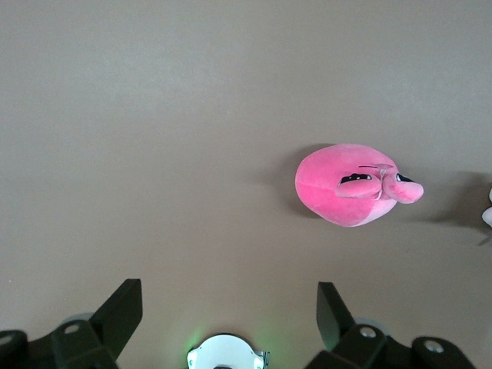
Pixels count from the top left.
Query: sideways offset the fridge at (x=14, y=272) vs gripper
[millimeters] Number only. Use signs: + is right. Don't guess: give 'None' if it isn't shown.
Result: None
